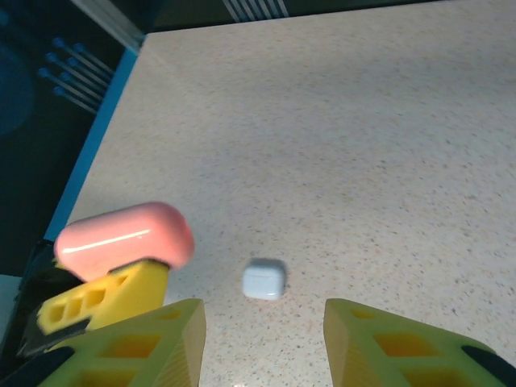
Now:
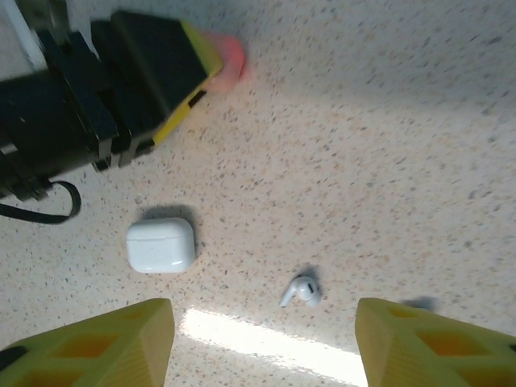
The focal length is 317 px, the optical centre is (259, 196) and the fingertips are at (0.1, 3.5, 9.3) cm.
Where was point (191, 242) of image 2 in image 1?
[282, 282]
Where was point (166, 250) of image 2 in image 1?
[265, 284]
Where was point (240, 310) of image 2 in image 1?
[305, 332]
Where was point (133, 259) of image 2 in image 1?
[245, 286]
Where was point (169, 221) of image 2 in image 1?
[271, 267]
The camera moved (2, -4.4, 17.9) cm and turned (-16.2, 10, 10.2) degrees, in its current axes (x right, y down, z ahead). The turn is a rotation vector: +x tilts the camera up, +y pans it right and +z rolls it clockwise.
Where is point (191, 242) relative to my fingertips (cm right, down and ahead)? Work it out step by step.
In image 1: (282, 282)
Lens distortion: small
Without the rotation = (282, 282) rotated by (16.2, -10, -10.2) degrees = (233, 190)
Parallax in y = 190 - 242 = -52 px
Pixels from centre = 190 - 196 = -6 px
Depth = (focal length × move down - pixels from centre × move ahead) / parallax = (317 × (-4.4) - (-6) × 17.9) / (-52) = (-1394.8 - (-107.4)) / (-52) = -1287.4 / (-52) = 24.8 cm
Right of the camera = (x - centre x) × depth / focal length = (191 - 259) × 24.8 / 317 = -5.3 cm
Down from the camera = (y - centre y) × depth / focal length = (242 - 196) × 24.8 / 317 = 3.6 cm
Offset = (right, down, depth) - fingertips = (-5.3, 3.6, 24.8) - (0.1, 3.5, 9.3) = (-5.4, 0.1, 15.5) cm
Between the fingers? no
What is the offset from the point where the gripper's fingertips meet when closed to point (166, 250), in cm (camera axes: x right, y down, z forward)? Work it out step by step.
In image 1: (265, 284)
Lens distortion: small
Without the rotation = (265, 284) rotated by (16.2, -10, -10.2) degrees = (217, 195)
Parallax in y = 195 - 250 = -55 px
Pixels from centre = 195 - 196 = -1 px
Depth = (focal length × move down - pixels from centre × move ahead) / parallax = (317 × (-4.4) - (-1) × 17.9) / (-55) = (-1394.8 - (-17.9)) / (-55) = -1376.9 / (-55) = 25.0 cm
Right of the camera = (x - centre x) × depth / focal length = (166 - 259) × 25.0 / 317 = -7.3 cm
Down from the camera = (y - centre y) × depth / focal length = (250 - 196) × 25.0 / 317 = 4.3 cm
Offset = (right, down, depth) - fingertips = (-7.3, 4.3, 25.0) - (0.1, 3.5, 9.3) = (-7.4, 0.8, 15.7) cm
Between the fingers? no
